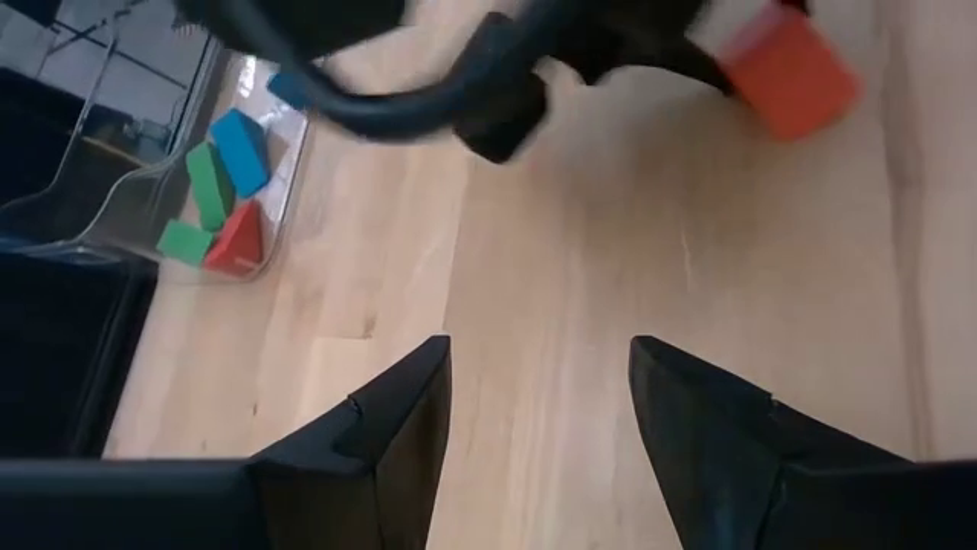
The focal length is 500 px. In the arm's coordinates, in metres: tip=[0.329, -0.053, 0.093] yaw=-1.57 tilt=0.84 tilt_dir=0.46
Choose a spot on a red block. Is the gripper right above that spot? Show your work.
Red block: pixel (232, 258)
Where the gripper would land: (634, 417)
Gap right in the image ~ -0.252 m
Gap up in the image ~ 0.113 m
Image right, in the arm's axes = (cos(yaw), sin(yaw)) = (cos(-1.57), sin(-1.57)) = (0.001, -1.000)
Image up, in the arm's axes = (-sin(yaw), cos(yaw)) = (1.000, 0.001)
Move = gap right * image right + gap up * image up = -0.252 * (0.001, -1.000) + 0.113 * (1.000, 0.001) = (0.113, 0.252) m
Target = tip + move = (0.329, -0.053) + (0.113, 0.252) = (0.442, 0.199) m
Distance to move = sqrt(0.113**2 + 0.252**2) = 0.276 m
Lined up (within 0.02 m)? 0.276 >= 0.02, so no
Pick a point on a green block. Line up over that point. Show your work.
Green block: pixel (211, 185)
Where the gripper would land: (634, 417)
Gap right in the image ~ -0.304 m
Gap up in the image ~ 0.188 m
Image right, in the arm's axes = (cos(yaw), sin(yaw)) = (cos(-1.57), sin(-1.57)) = (0.001, -1.000)
Image up, in the arm's axes = (-sin(yaw), cos(yaw)) = (1.000, 0.001)
Move = gap right * image right + gap up * image up = -0.304 * (0.001, -1.000) + 0.188 * (1.000, 0.001) = (0.188, 0.304) m
Target = tip + move = (0.329, -0.053) + (0.188, 0.304) = (0.517, 0.251) m
Distance to move = sqrt(0.188**2 + 0.304**2) = 0.357 m
Lined up before the move (within 0.02 m)? 0.357 >= 0.02, so no
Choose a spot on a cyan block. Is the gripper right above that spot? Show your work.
Cyan block: pixel (235, 130)
Where the gripper would land: (634, 417)
Gap right in the image ~ -0.274 m
Gap up in the image ~ 0.223 m
Image right, in the arm's axes = (cos(yaw), sin(yaw)) = (cos(-1.57), sin(-1.57)) = (0.001, -1.000)
Image up, in the arm's axes = (-sin(yaw), cos(yaw)) = (1.000, 0.001)
Move = gap right * image right + gap up * image up = -0.274 * (0.001, -1.000) + 0.223 * (1.000, 0.001) = (0.223, 0.274) m
Target = tip + move = (0.329, -0.053) + (0.223, 0.274) = (0.552, 0.221) m
Distance to move = sqrt(0.223**2 + 0.274**2) = 0.353 m
Lined up (within 0.02 m)? 0.353 >= 0.02, so no
